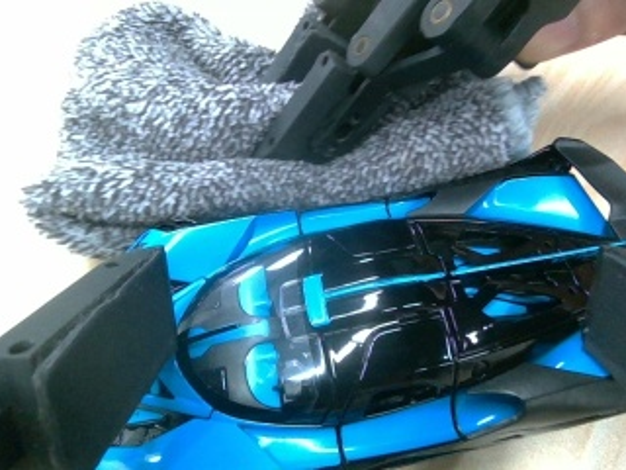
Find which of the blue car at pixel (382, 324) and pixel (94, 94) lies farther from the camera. Pixel (94, 94).
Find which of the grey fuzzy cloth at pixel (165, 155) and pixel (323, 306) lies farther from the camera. The grey fuzzy cloth at pixel (165, 155).
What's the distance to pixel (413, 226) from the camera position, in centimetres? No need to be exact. About 10 centimetres.
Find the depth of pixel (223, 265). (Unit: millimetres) About 107 millimetres.
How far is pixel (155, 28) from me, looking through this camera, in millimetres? About 138 millimetres.
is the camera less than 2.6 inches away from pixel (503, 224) Nope.
